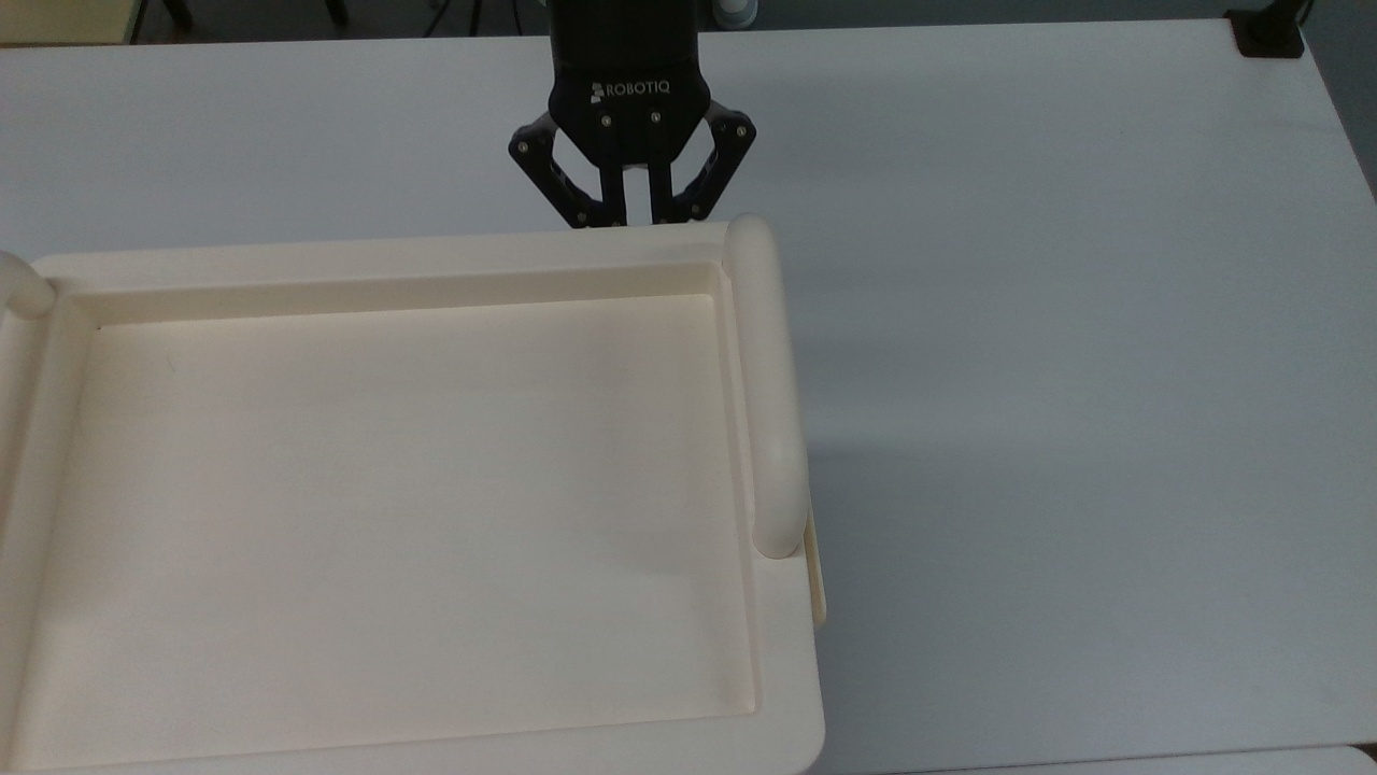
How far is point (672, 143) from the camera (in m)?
0.501
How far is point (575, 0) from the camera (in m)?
0.451
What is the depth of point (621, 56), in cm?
45.6
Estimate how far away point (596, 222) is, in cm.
52.1
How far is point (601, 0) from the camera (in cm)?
44.6
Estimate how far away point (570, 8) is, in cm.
45.4
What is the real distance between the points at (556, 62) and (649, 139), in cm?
5.9
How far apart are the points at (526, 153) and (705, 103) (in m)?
0.096
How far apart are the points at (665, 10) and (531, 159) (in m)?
0.104
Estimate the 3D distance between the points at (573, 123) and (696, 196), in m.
0.074
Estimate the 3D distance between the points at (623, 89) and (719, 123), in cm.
5.3
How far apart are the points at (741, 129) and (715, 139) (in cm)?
1.4
